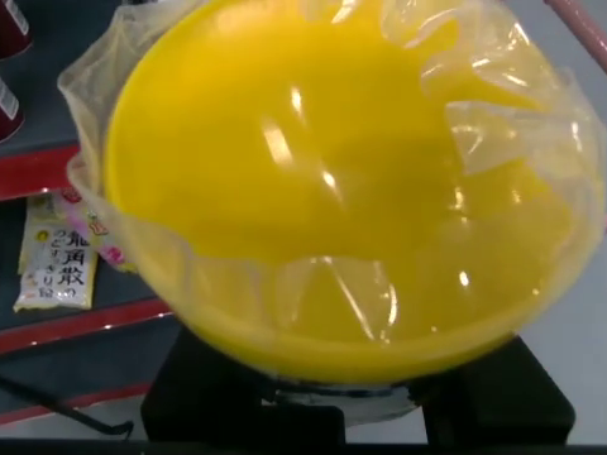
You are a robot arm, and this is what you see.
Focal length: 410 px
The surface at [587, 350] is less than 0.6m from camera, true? no
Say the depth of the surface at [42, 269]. I'd estimate 0.73m.
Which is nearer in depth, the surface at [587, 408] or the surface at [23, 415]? I'd say the surface at [23, 415].
